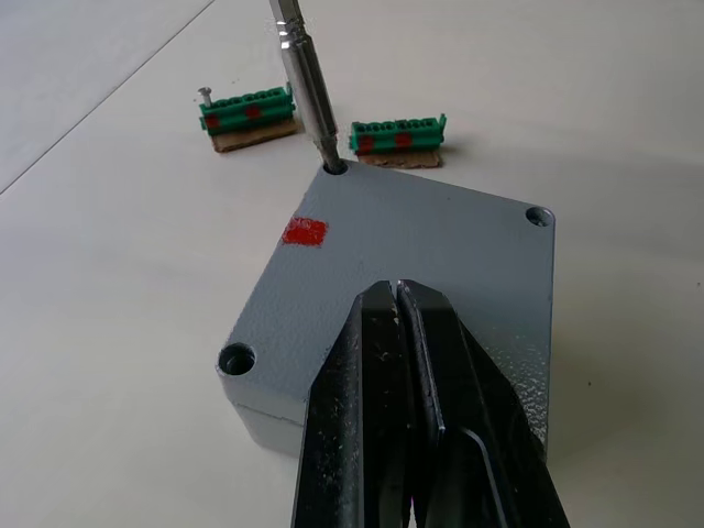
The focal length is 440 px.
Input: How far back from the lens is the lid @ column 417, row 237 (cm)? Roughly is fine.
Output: 12 cm
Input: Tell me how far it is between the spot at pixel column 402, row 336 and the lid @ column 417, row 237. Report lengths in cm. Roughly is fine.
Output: 5 cm
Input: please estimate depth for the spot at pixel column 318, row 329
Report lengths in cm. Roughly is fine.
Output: 10 cm
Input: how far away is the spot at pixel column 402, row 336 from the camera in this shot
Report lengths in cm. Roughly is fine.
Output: 8 cm
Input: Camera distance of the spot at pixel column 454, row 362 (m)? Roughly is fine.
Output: 0.07 m
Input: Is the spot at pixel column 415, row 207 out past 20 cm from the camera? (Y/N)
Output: N
